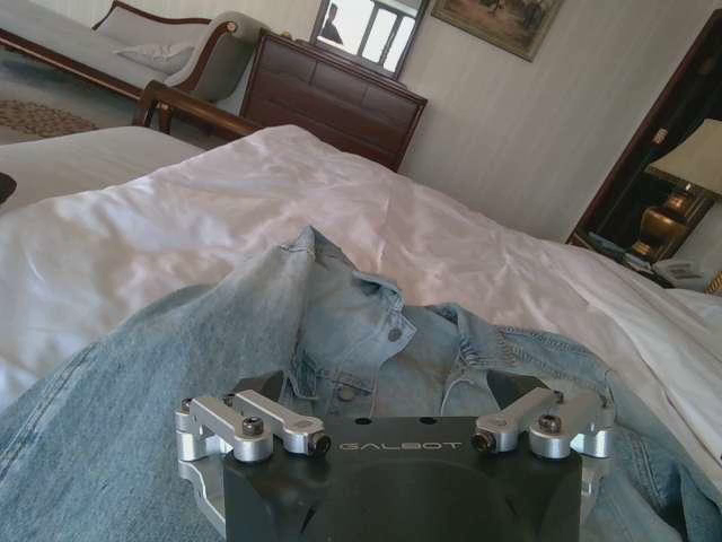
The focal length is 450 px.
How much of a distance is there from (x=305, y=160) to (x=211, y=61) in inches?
76.11

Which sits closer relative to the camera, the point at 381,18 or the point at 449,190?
the point at 381,18

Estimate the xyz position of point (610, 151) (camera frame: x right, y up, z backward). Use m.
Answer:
(1.938, 0.973, -3.444)

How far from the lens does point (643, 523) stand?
1.292 feet

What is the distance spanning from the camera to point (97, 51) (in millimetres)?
2720

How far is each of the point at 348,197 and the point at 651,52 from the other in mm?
3256

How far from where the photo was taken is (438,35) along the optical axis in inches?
126.55

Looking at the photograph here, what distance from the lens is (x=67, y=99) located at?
2.881m

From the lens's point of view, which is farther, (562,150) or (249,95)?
(562,150)

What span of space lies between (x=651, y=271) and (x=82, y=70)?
343.7 centimetres

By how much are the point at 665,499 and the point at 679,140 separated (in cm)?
367.7

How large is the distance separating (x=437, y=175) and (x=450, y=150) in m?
0.220

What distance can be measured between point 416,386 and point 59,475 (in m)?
0.360

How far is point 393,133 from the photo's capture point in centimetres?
303.1

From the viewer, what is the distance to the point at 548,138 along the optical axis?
3.442m

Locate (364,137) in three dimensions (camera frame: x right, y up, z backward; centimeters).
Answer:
(1.6, 95.6, -305.0)

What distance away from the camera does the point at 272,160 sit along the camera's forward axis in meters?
1.138

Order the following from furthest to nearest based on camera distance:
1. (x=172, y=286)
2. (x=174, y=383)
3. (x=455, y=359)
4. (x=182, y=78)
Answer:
(x=182, y=78) > (x=455, y=359) > (x=172, y=286) > (x=174, y=383)

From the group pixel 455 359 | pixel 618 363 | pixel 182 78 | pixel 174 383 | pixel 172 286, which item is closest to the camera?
pixel 174 383

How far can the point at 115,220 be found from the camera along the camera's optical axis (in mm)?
583

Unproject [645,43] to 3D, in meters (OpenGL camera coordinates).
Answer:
(2.019, 1.660, -3.140)

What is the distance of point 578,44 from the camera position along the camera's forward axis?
124.84 inches

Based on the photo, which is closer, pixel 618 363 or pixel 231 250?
pixel 231 250
